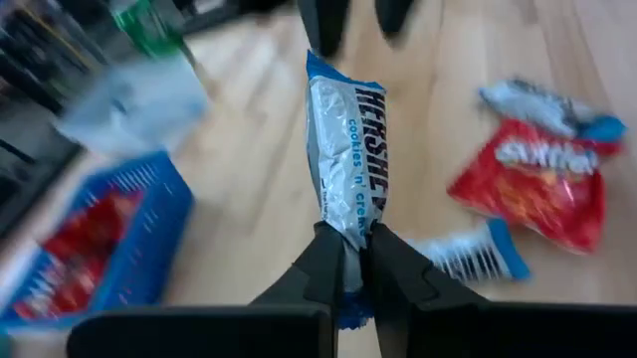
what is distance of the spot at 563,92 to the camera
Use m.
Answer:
Looks like 0.227 meters.
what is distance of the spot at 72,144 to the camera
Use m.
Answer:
Looks like 0.511 meters.
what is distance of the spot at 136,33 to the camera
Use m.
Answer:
Looks like 0.484 meters.
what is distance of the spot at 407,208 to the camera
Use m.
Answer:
Looks like 0.223 meters.
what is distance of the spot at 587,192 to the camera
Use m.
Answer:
Looks like 0.165 meters.
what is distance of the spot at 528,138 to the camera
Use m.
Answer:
Looks like 0.197 meters.
